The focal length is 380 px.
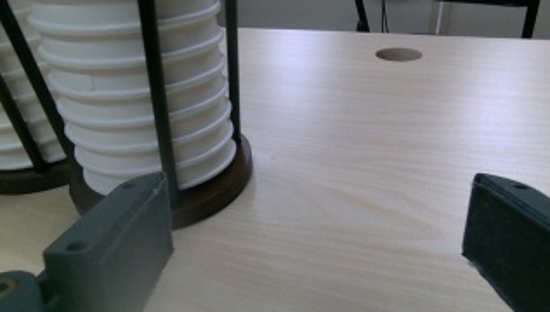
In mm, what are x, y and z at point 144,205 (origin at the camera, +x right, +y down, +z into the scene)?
(-28, 11, 83)

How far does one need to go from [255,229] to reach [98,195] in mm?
87

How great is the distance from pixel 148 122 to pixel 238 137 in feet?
0.24

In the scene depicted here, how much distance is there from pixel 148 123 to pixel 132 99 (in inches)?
0.49

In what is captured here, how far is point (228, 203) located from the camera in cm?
20.7

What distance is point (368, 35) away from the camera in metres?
0.47

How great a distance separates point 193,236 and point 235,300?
47 millimetres

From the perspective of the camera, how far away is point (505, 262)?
0.08 m

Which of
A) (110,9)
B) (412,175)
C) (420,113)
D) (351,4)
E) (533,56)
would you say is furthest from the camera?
(351,4)

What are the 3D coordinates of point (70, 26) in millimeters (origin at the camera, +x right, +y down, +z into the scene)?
(-80, -51, 151)

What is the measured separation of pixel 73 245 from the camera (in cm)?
6.6

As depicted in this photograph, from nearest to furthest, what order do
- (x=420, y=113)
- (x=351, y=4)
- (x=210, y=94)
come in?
1. (x=210, y=94)
2. (x=420, y=113)
3. (x=351, y=4)

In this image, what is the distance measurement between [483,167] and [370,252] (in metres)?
0.10

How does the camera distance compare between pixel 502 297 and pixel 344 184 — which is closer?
pixel 502 297

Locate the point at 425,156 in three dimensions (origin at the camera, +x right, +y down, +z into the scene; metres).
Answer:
(0.095, 0.001, 0.234)

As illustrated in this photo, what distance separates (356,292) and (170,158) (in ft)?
0.33

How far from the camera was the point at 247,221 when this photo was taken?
195mm

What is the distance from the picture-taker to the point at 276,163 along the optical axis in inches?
9.48

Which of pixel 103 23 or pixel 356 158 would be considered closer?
pixel 103 23

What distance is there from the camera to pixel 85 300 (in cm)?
6.5

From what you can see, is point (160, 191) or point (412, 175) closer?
point (160, 191)

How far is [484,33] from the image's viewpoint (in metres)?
1.36

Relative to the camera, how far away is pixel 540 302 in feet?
0.23
